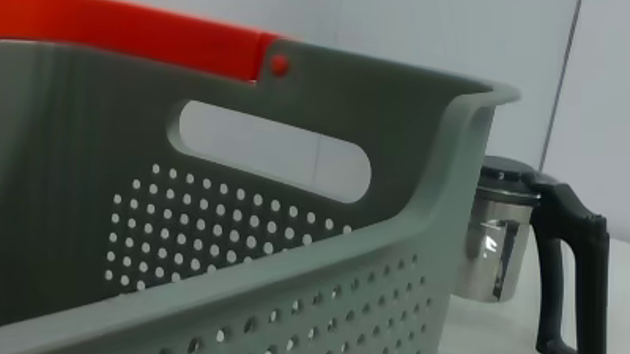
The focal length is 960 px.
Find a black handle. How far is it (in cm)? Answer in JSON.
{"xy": [561, 219], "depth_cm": 55.5}
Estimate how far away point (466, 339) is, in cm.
59.6
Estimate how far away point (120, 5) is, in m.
0.463
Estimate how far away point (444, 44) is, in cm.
78.1
